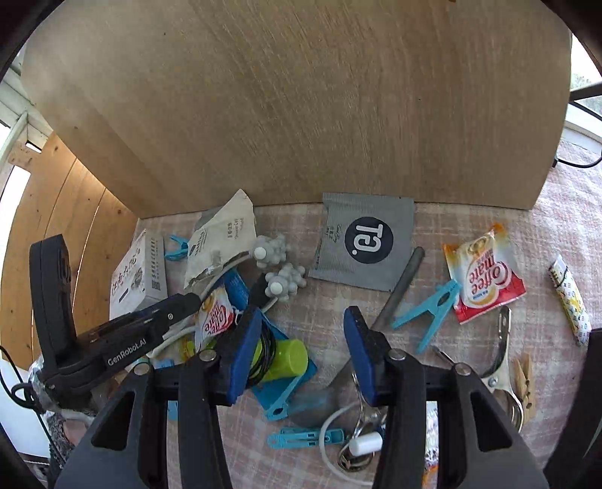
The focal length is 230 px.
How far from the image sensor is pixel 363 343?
8.2cm

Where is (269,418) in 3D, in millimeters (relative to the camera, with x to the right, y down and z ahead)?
(-24, 126, 140)

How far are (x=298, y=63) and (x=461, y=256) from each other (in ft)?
0.528

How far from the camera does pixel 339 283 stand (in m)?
0.161

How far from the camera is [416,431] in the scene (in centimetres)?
4.0

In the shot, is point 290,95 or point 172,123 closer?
point 290,95

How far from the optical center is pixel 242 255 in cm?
17.1

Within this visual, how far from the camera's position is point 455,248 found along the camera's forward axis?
133mm

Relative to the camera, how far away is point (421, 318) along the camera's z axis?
0.130 metres

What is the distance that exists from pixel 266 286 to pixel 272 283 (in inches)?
0.48

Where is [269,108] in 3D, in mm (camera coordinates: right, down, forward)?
(-23, -103, 144)

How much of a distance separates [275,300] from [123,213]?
0.344 metres

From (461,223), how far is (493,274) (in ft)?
0.143

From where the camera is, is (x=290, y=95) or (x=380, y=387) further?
(x=290, y=95)

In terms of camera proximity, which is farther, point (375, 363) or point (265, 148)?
point (265, 148)

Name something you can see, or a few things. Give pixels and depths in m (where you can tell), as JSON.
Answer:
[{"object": "black cable coil", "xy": [265, 347]}, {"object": "grey spoon handle", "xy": [400, 285], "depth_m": 0.143}, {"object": "metal clamp", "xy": [500, 350]}, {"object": "grey sachet", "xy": [365, 240], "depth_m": 0.161}, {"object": "lighter", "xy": [569, 296]}]

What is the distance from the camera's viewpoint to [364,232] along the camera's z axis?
0.535 feet

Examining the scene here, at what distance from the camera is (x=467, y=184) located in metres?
0.139
